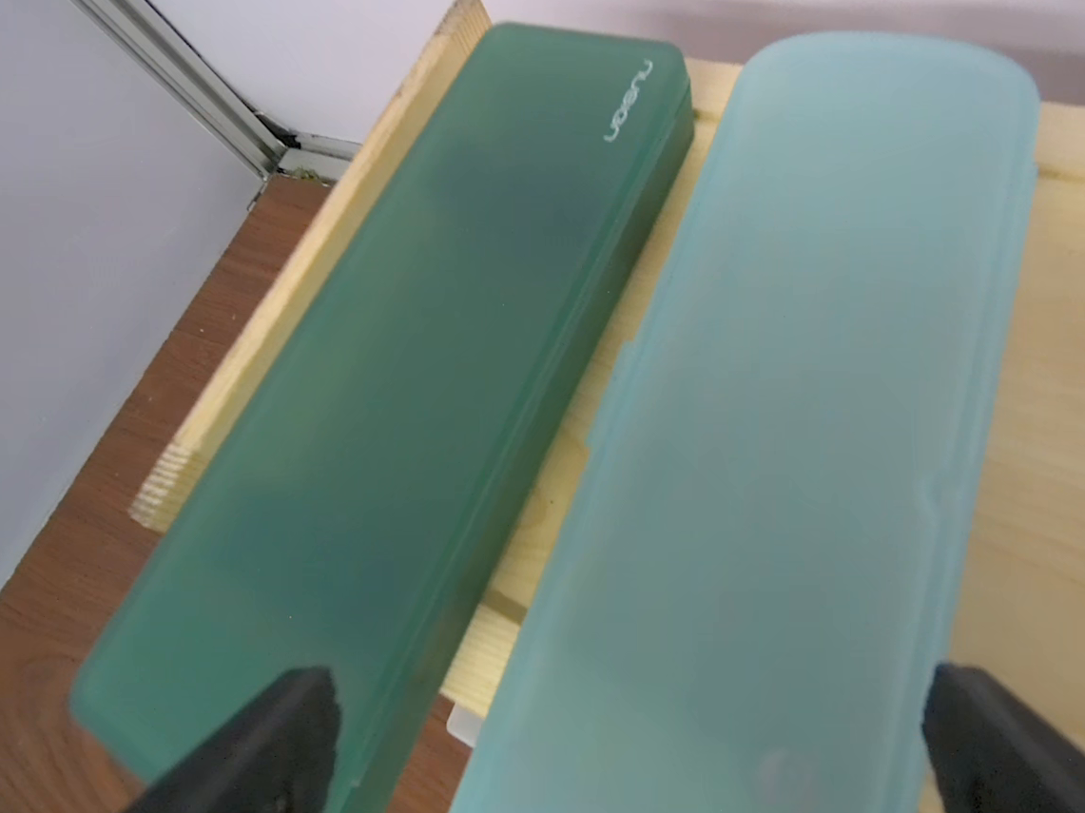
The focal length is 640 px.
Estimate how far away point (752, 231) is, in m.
0.16
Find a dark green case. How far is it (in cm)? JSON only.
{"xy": [332, 548], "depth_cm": 14.1}
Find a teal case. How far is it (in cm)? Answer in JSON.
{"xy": [700, 762], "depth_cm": 11.3}
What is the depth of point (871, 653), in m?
0.11
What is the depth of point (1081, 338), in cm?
15.1
